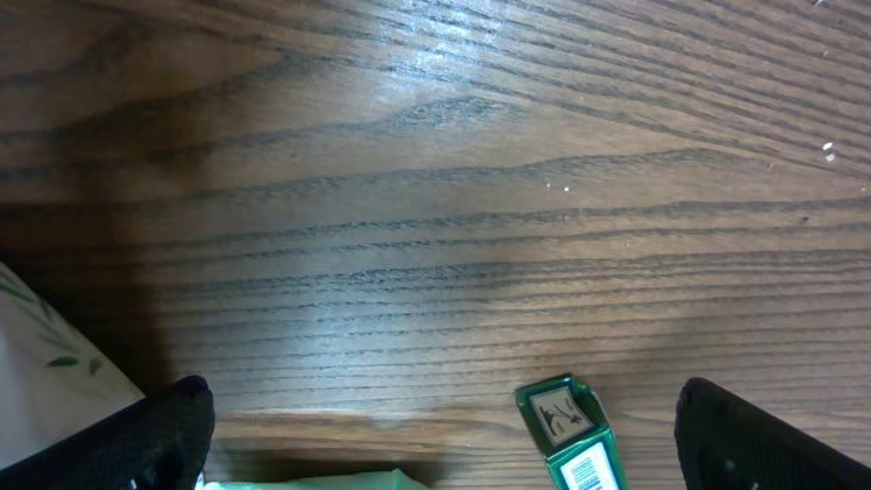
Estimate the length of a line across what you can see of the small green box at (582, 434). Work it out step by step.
Physical size ≈ 2.6 cm
Endpoints: (542, 451), (609, 424)
Size in the image = √((609 - 542)² + (451 - 424)²) = 72 px
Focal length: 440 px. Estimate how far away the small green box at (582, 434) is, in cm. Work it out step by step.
Depth = focal length · physical size / size in the image = 440 · 2.6 / 72 = 15.9 cm
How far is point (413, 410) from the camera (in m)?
0.173
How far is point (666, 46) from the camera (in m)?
0.127
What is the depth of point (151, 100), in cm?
10.7
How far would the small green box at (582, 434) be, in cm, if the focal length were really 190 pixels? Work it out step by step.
Depth = focal length · physical size / size in the image = 190 · 2.6 / 72 = 6.9 cm
